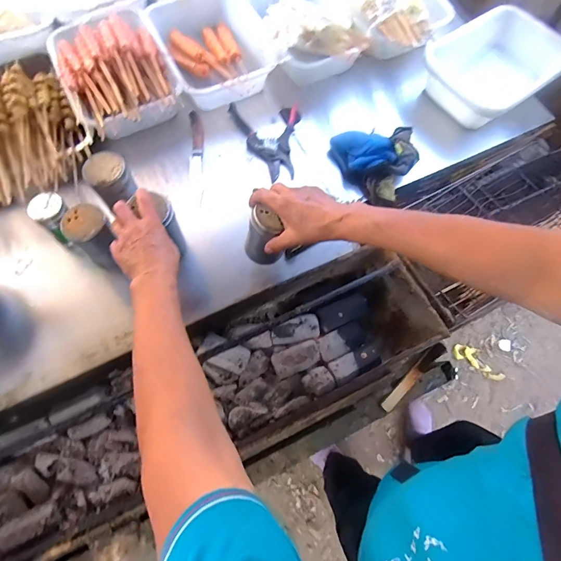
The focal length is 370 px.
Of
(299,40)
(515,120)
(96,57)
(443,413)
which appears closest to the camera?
(96,57)

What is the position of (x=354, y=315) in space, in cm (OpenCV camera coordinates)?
(13.0, 6.2, 64.1)

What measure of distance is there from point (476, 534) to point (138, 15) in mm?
926

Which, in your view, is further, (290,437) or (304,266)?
(290,437)

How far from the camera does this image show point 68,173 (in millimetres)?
624

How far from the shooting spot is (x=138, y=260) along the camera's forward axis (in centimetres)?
46.4

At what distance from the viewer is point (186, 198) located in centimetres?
69.0

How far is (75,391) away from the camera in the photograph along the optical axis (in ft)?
2.04

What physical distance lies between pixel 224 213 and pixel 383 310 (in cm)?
34.6

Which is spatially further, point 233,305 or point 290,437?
point 290,437

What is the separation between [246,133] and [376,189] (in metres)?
0.28

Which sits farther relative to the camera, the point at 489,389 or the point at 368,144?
the point at 489,389

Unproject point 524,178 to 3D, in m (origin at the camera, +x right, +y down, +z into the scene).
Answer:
(0.464, -0.194, 0.694)

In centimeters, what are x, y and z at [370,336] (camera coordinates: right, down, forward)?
(16.0, 9.9, 64.8)

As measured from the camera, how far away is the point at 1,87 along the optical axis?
25.05 inches

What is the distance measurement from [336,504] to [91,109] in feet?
2.97

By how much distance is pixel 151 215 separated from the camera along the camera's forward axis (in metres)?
0.50

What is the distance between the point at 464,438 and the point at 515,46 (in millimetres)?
858

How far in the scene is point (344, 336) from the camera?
0.62 metres

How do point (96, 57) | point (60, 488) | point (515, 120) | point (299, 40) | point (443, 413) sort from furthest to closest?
point (443, 413) → point (515, 120) → point (299, 40) → point (96, 57) → point (60, 488)

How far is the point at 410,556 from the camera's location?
0.787 feet

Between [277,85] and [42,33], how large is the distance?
48.3 cm

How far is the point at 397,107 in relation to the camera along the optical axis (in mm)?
867
